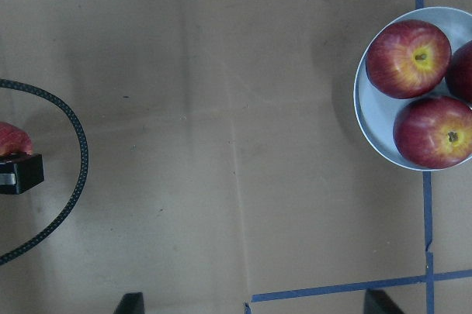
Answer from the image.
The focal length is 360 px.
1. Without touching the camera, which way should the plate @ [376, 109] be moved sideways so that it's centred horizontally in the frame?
Left.
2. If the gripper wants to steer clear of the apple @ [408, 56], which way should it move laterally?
Left.
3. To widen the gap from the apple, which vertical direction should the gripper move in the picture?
Down.
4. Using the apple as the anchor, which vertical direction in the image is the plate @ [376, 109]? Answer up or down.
Down.
